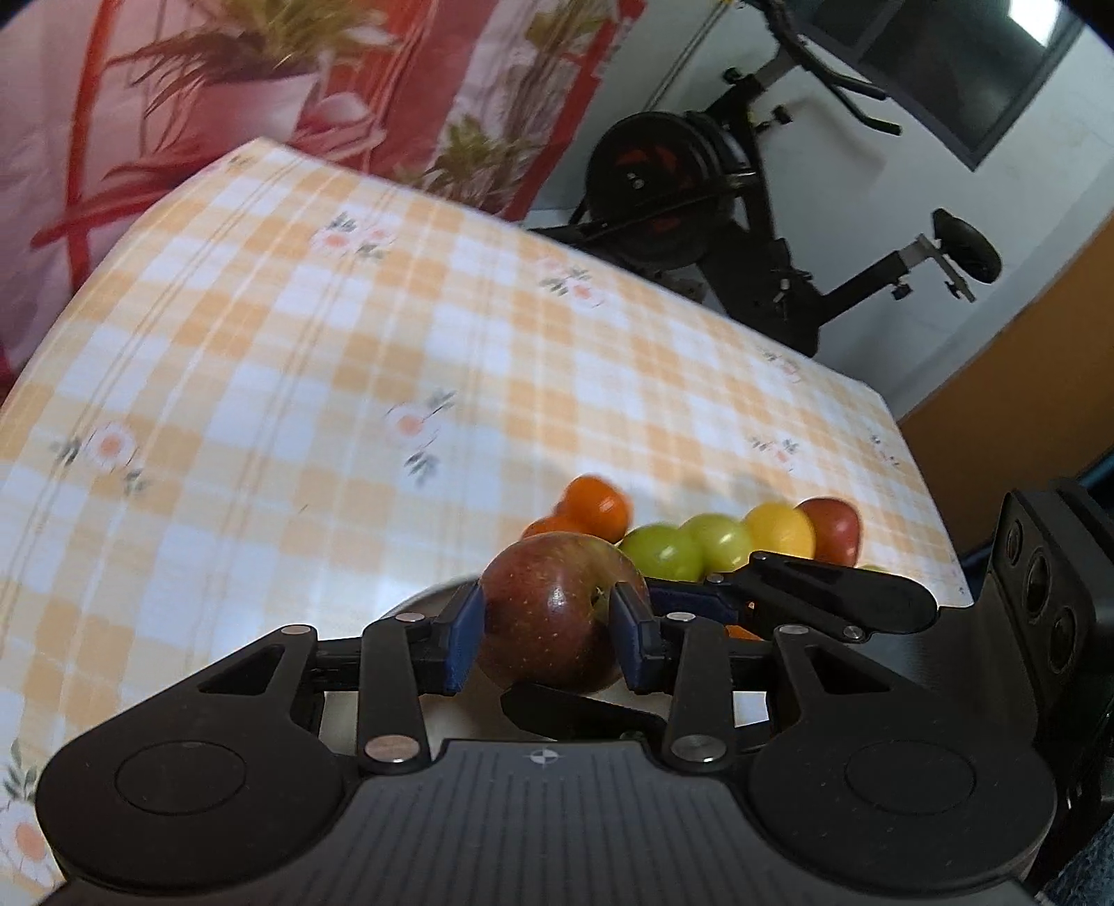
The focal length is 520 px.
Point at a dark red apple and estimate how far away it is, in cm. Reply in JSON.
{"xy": [547, 589], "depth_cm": 15.2}
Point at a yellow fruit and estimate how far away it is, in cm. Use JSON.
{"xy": [779, 527], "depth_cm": 29.6}
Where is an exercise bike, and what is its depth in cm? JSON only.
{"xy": [667, 178], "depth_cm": 122.3}
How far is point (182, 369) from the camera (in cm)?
23.2
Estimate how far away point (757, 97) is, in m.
0.988
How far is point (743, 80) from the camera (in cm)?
97.0
